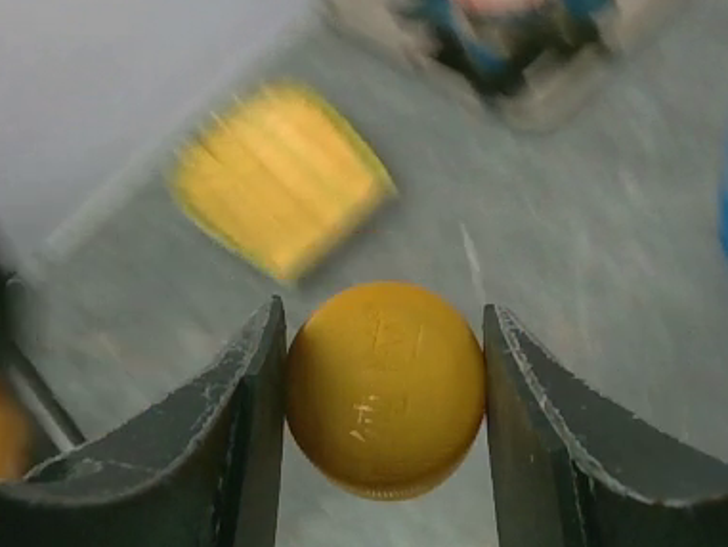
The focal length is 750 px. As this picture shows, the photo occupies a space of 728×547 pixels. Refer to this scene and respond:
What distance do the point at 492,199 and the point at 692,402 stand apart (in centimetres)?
22.8

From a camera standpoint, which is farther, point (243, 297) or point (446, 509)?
point (243, 297)

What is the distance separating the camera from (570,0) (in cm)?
67.2

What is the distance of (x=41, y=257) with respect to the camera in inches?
30.71

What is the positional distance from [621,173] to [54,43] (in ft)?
1.816

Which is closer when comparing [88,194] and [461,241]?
[461,241]

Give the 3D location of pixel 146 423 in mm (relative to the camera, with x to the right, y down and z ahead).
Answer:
(-26, 18, 92)

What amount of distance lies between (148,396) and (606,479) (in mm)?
611

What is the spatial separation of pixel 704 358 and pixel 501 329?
42.6 cm

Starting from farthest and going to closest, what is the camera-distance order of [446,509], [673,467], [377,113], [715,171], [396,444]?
[377,113] > [715,171] > [446,509] > [396,444] > [673,467]

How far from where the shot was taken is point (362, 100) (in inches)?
29.13

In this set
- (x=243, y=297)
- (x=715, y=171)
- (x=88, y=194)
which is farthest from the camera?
(x=88, y=194)

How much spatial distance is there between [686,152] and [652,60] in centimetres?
11.1

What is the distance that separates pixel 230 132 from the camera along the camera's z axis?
74.3 centimetres

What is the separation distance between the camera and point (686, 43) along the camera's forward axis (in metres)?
0.638

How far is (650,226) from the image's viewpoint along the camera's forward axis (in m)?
0.559

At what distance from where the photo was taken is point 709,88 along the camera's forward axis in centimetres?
60.6

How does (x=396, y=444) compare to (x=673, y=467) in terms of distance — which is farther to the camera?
(x=396, y=444)

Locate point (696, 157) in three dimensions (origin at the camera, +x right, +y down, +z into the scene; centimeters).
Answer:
(26.4, -9.2, 57.6)

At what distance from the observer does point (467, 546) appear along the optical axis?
48.9 cm

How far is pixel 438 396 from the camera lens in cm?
13.7

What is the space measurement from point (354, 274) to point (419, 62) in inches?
9.50

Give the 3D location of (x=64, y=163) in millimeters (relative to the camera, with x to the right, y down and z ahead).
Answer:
(-321, -118, 806)
